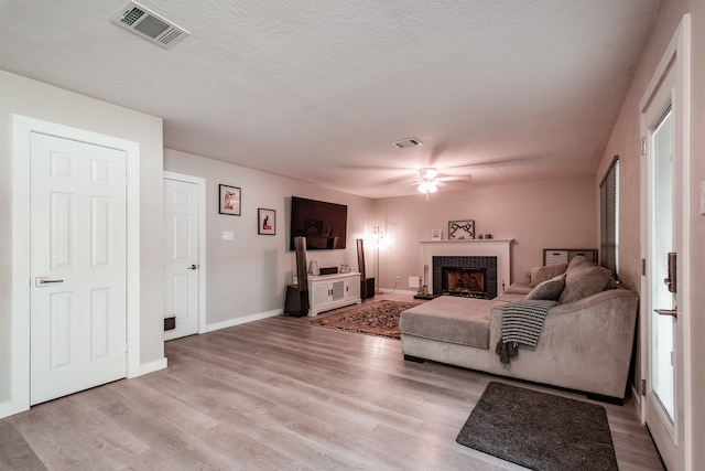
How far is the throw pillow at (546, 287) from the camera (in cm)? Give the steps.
Opposite edges: (525, 299), (565, 282)
True span: about 37.6 cm
Span in pixels = sqrt((565 - 525)^2 + (299 - 282)^2) = 43 px
Focal length: about 320 px
Distance from the camera = focal length * true span / span in pixels = 320 * 37.6 / 43 = 279.8 cm
